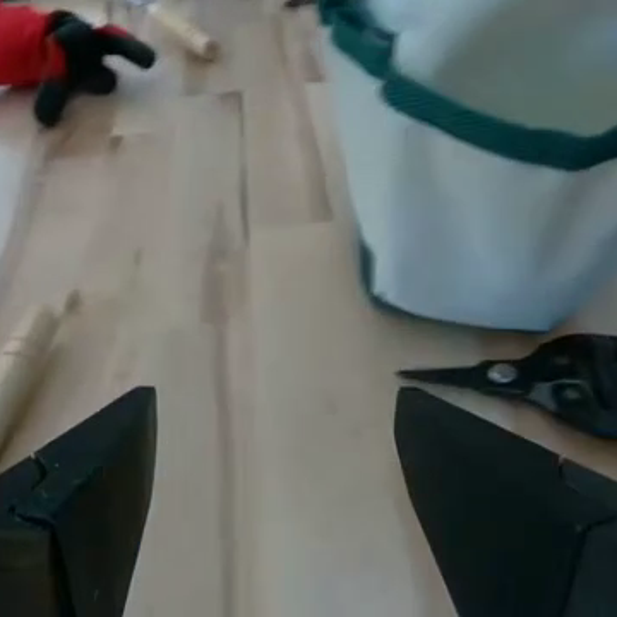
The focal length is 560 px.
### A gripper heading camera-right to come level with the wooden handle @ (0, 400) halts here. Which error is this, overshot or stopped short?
overshot

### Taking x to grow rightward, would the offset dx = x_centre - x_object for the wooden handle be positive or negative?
positive

